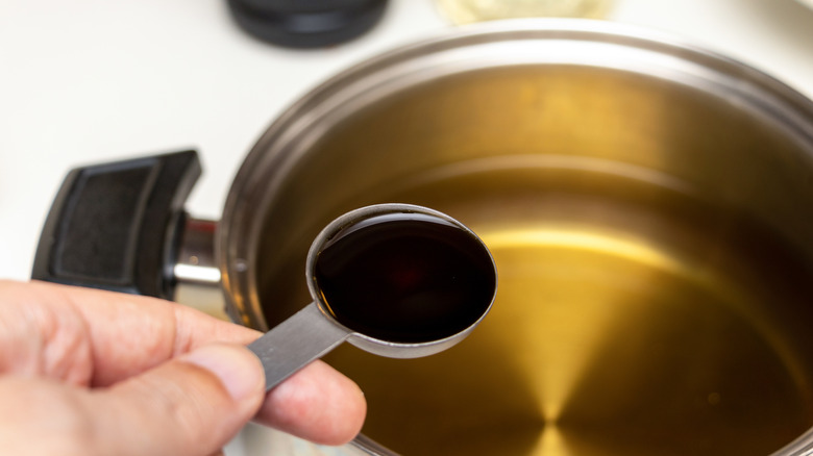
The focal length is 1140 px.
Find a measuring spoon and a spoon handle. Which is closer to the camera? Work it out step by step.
Measuring spoon: at (386, 289), depth ≈ 29.6 cm
Spoon handle: at (296, 344), depth ≈ 25.7 cm
Depths: 25.7 < 29.6
Closer to the camera: spoon handle
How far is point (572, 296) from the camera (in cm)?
38.5
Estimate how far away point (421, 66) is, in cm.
35.3
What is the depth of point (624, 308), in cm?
38.0
